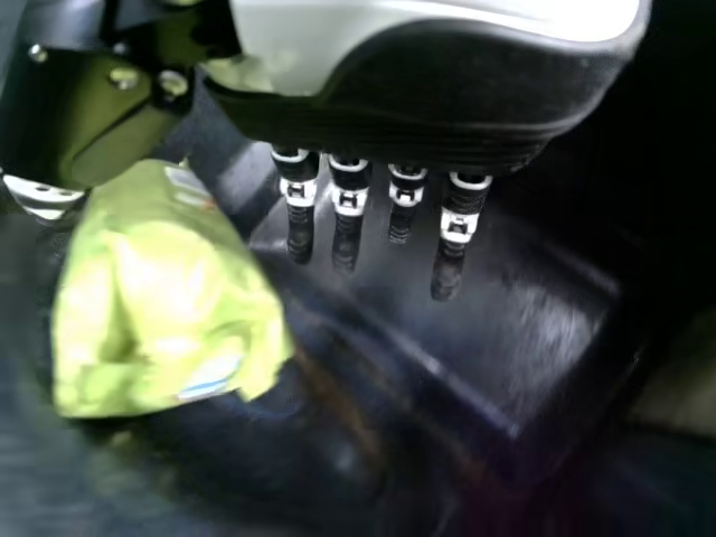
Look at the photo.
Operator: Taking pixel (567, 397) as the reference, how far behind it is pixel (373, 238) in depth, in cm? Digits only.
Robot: 12
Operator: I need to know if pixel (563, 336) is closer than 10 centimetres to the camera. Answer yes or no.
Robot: No.
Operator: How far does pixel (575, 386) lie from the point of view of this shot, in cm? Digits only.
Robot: 25
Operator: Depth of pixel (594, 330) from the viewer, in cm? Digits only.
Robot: 26
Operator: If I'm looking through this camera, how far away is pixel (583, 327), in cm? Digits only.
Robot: 27
